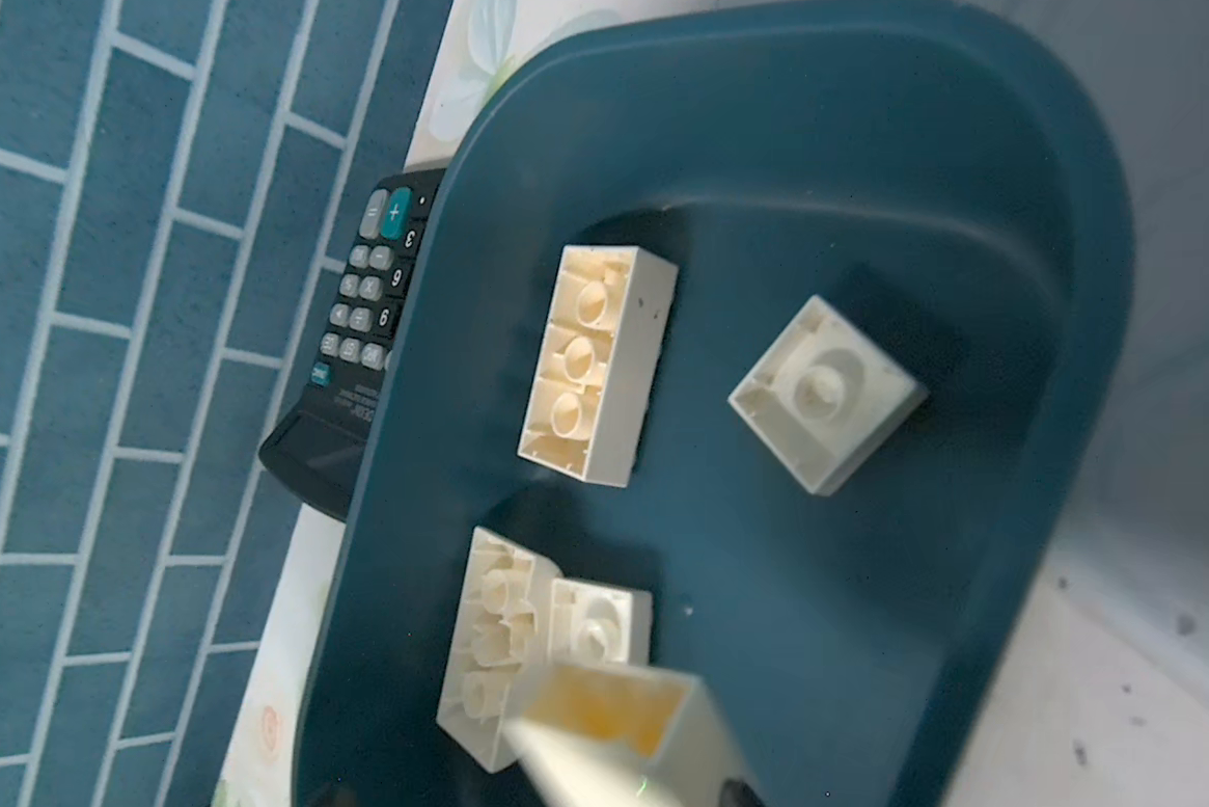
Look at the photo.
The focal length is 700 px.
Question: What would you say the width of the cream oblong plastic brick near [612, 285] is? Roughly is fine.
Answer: I'd estimate 3 centimetres.

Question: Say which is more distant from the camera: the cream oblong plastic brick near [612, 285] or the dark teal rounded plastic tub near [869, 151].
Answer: Probably the cream oblong plastic brick.

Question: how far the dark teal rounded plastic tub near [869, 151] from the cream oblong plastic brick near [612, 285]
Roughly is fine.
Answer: I'd say 7 centimetres.

